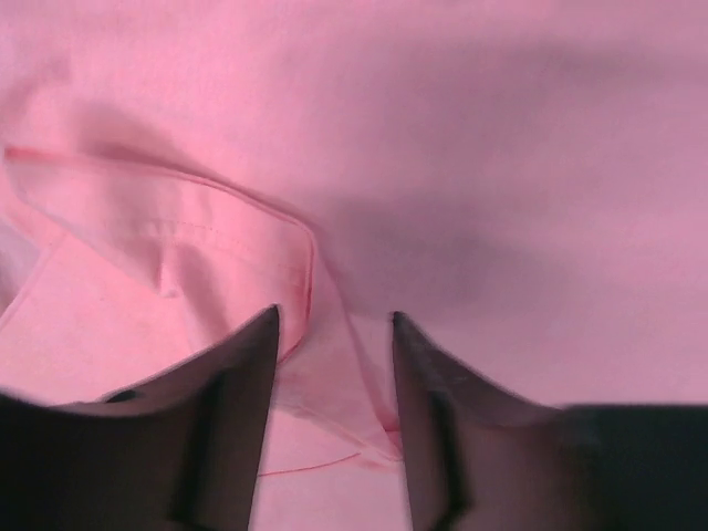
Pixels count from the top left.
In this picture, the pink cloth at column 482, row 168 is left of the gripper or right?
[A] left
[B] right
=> B
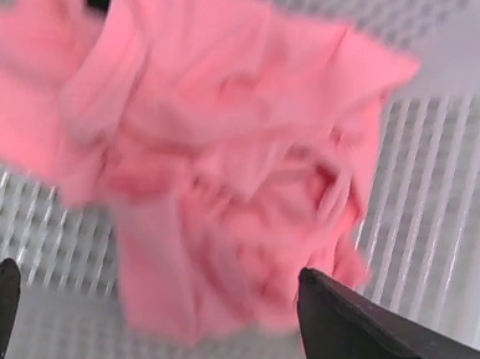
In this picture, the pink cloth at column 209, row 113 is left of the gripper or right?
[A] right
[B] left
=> A
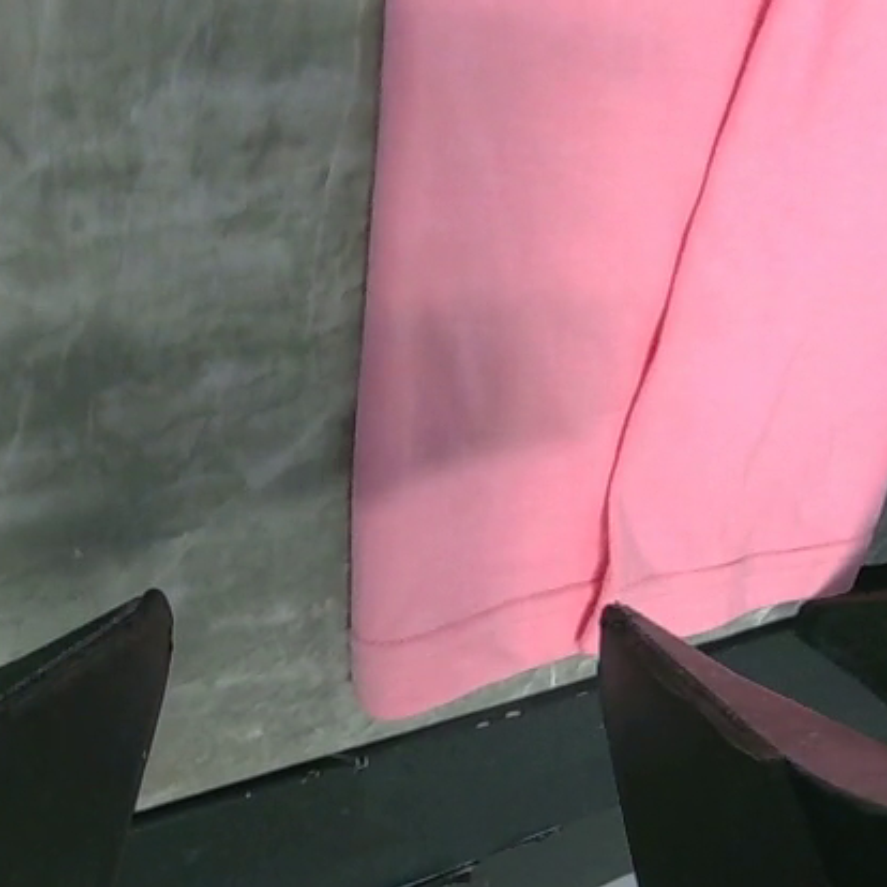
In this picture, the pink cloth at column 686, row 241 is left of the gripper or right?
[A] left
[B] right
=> B
